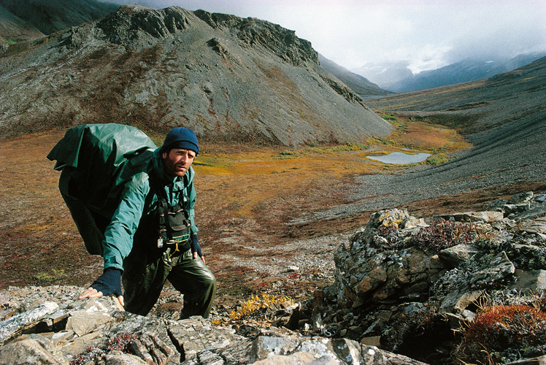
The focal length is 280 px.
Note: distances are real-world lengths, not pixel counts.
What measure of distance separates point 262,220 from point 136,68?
3820 cm

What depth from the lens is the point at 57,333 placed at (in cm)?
211

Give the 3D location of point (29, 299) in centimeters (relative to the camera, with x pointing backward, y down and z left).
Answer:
(-516, 219, 455)

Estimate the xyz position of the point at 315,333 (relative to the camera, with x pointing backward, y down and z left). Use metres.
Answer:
(-3.51, 1.92, -0.54)

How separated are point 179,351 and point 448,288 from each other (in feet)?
9.27

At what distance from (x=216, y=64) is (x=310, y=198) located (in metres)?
34.6

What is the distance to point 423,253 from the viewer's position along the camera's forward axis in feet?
12.1

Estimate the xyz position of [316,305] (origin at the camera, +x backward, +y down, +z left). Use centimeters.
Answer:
(-433, 193, -68)

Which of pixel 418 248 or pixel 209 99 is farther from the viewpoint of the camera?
pixel 209 99

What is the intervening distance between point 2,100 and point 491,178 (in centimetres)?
5059

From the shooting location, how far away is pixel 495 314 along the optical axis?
2178 mm

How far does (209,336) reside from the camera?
280 centimetres

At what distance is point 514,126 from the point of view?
42.2 meters

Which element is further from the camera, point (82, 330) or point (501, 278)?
point (501, 278)

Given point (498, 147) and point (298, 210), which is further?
point (498, 147)

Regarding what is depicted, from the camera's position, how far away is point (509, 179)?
1371cm

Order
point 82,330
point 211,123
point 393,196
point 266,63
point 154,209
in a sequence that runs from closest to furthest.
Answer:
point 82,330, point 154,209, point 393,196, point 211,123, point 266,63

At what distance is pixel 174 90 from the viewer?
129 feet

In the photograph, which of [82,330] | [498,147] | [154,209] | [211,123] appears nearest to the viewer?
[82,330]

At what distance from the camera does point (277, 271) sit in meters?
7.23

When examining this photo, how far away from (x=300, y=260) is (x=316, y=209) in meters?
8.19

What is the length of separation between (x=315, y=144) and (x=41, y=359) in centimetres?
4189

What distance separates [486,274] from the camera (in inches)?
110
